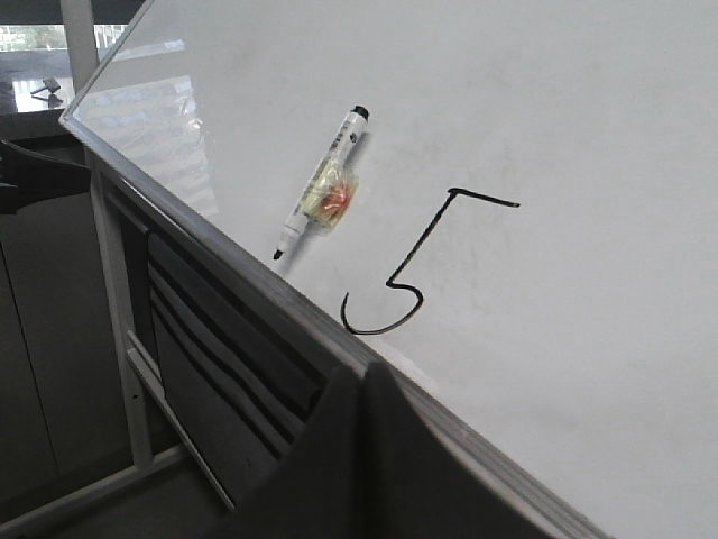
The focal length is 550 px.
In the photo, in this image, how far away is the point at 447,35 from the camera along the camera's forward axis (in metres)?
0.423

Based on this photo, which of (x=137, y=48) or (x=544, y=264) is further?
(x=137, y=48)

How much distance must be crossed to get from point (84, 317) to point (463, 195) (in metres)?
0.894

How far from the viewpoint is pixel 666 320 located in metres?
0.258

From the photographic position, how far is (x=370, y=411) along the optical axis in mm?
92

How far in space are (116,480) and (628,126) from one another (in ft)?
4.141

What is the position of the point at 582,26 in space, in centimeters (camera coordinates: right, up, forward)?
(14.1, 14.8, 35.5)

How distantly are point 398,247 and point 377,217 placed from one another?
34 mm

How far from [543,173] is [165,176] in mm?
402

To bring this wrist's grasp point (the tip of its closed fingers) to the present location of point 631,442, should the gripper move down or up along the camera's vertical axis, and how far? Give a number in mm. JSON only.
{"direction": "down", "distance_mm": 50}

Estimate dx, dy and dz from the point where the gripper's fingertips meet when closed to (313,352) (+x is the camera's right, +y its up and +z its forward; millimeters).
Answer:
(-35, -33, 259)

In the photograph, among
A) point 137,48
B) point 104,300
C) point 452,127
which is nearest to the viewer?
point 452,127

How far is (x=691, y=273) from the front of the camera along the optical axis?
0.857 ft

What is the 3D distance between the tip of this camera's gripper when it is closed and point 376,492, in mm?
40

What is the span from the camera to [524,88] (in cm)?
36.2

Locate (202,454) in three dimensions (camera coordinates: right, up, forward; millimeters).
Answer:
(-231, -282, 795)

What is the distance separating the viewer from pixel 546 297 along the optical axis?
29.5 cm

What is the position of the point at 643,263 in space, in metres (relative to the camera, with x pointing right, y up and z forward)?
(0.139, -0.003, 0.275)

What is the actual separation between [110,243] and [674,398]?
2.932 feet

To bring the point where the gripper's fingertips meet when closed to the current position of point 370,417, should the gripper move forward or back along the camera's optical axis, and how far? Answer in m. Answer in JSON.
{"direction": "back", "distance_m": 0.026}

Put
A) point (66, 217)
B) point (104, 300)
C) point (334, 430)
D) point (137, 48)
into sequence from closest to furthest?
point (334, 430) < point (137, 48) < point (66, 217) < point (104, 300)

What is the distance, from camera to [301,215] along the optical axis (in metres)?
0.403

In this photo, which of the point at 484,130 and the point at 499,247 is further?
the point at 484,130

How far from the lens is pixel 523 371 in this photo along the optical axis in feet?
0.935

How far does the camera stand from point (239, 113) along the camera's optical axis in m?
0.546

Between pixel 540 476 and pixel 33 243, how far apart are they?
91.3 cm

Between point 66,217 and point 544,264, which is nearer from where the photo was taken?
point 544,264
